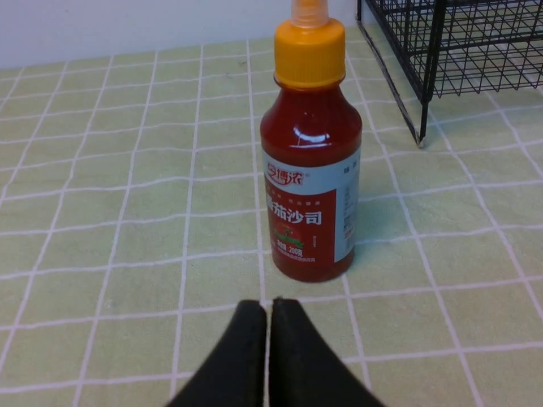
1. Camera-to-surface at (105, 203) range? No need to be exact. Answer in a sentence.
The picture puts the surface at (105, 203) at a depth of 36 centimeters.
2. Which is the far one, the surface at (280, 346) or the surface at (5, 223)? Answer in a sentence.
Of the surface at (280, 346) and the surface at (5, 223), the one sitting further away is the surface at (5, 223).
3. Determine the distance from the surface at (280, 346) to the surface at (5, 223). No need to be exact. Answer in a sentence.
The estimated distance from the surface at (5, 223) to the surface at (280, 346) is 32 centimeters.
